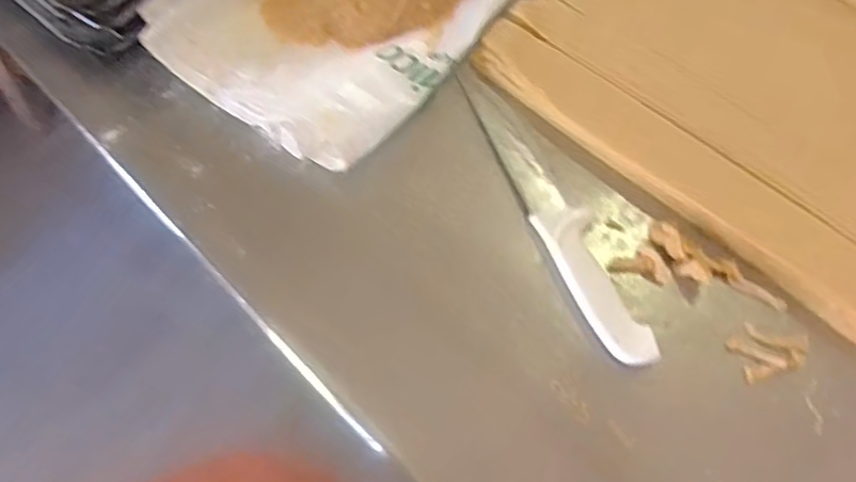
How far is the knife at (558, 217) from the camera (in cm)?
54.0
